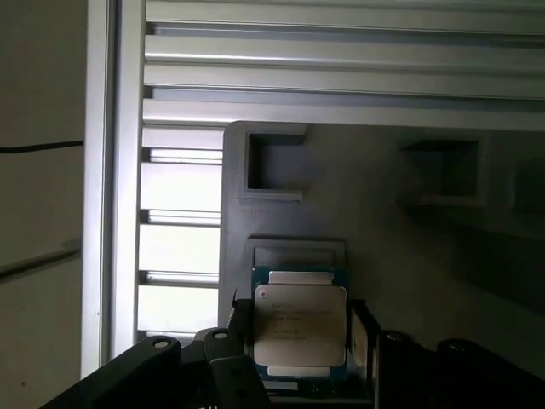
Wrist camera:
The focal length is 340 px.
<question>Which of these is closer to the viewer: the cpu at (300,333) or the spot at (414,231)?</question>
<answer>Going with the cpu at (300,333).</answer>
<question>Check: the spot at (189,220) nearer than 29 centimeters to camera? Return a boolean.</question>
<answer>true</answer>
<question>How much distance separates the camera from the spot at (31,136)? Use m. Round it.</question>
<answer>It's about 1.04 meters away.</answer>
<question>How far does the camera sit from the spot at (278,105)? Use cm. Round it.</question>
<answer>Its depth is about 21 centimeters.</answer>
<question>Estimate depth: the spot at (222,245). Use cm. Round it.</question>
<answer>I'd say 21 centimeters.</answer>
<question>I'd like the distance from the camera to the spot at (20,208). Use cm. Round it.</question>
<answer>Approximately 105 centimeters.</answer>
